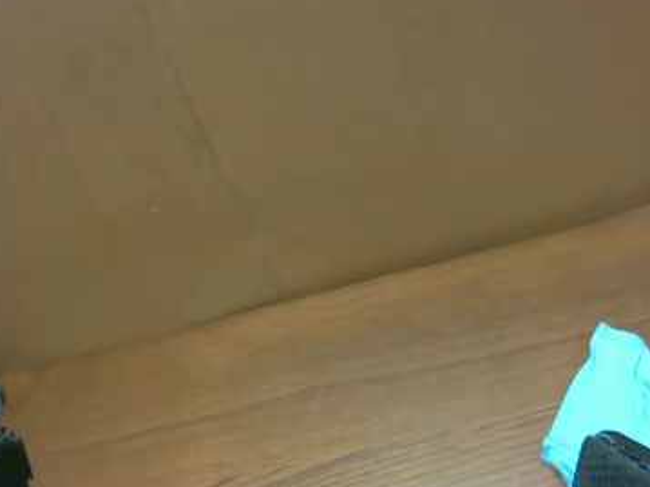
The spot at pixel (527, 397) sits 0.68 meters from the camera.
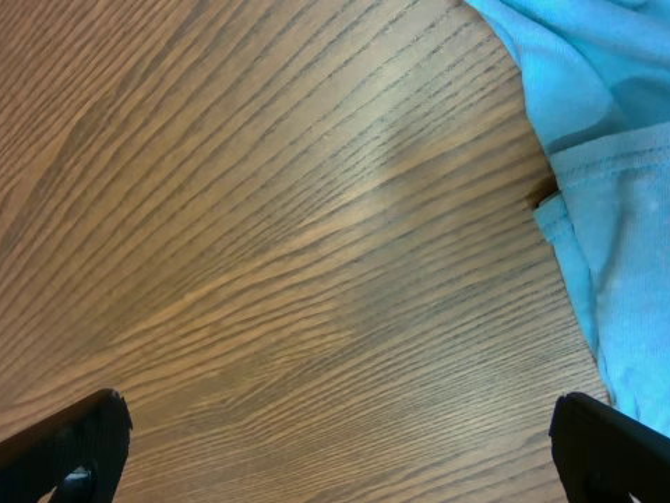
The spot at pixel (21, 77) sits 0.26 meters from the camera.
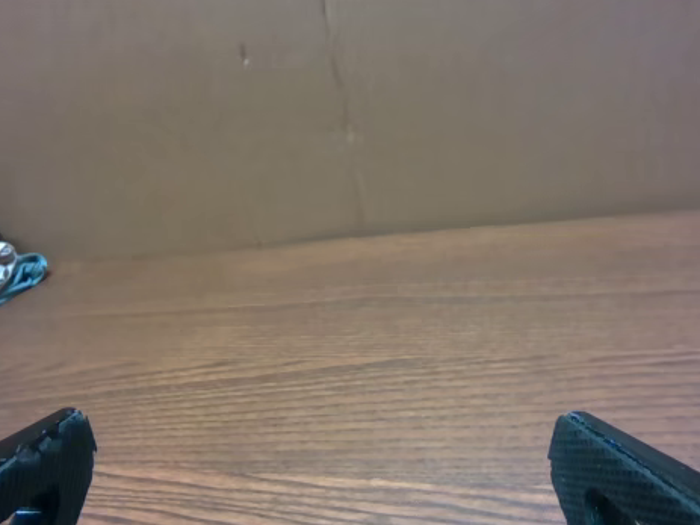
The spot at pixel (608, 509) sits 0.08 meters from the camera.
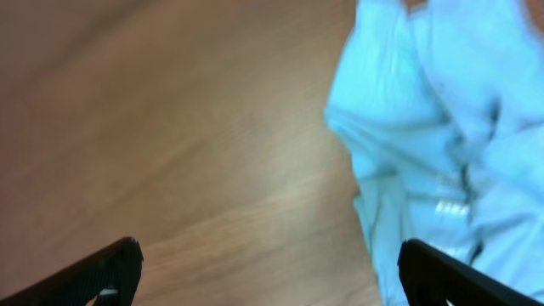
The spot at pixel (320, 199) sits 0.39 meters from the camera.
